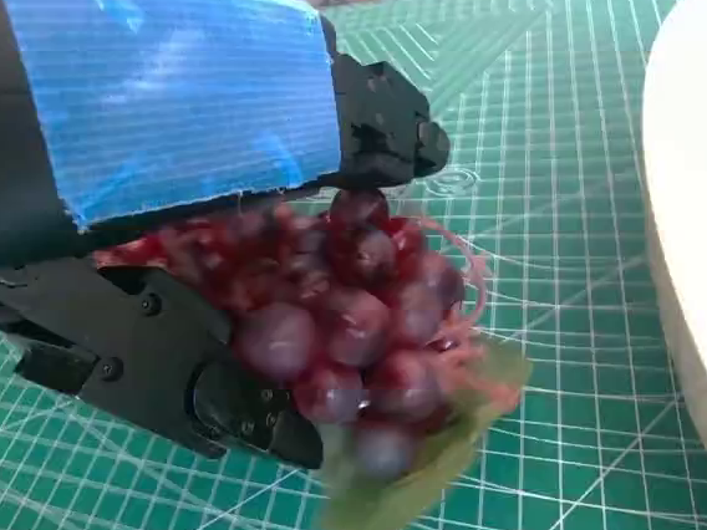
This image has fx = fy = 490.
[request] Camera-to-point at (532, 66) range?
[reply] The image puts the point at (532, 66) at a depth of 24.5 centimeters.
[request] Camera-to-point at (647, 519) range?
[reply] The image puts the point at (647, 519) at a depth of 11.6 centimeters.
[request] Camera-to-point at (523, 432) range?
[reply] The image puts the point at (523, 432) at a depth of 13.6 centimeters.
